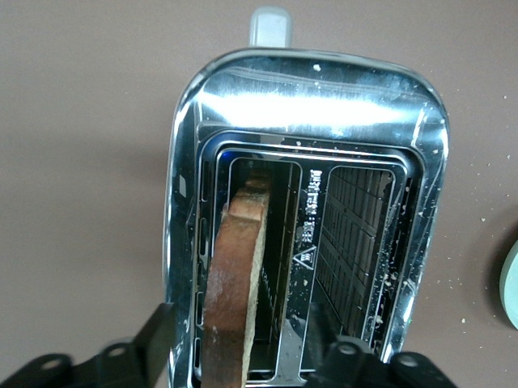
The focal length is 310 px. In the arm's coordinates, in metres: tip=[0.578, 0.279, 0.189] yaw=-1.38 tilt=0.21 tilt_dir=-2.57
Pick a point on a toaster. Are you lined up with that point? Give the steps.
Toaster: pixel (346, 131)
Going straight down, the gripper lands at: (242, 315)
Offset right in the picture ≈ 0.056 m
Offset up in the picture ≈ 0.093 m
Picture right, in the arm's axes = (cos(yaw), sin(yaw)) = (cos(-1.38), sin(-1.38)) = (0.190, -0.982)
Picture up, in the arm's axes = (-sin(yaw), cos(yaw)) = (0.982, 0.190)
Move = offset right × picture right + offset up × picture up = 0.056 × (0.190, -0.982) + 0.093 × (0.982, 0.190) = (0.102, -0.037) m
Goal = tip + move = (0.578, 0.279) + (0.102, -0.037) = (0.680, 0.242) m
Distance to move = √(0.102² + (-0.037)²) = 0.109 m
Lined up (within 0.02 m)? 0.109 ≥ 0.02, so no
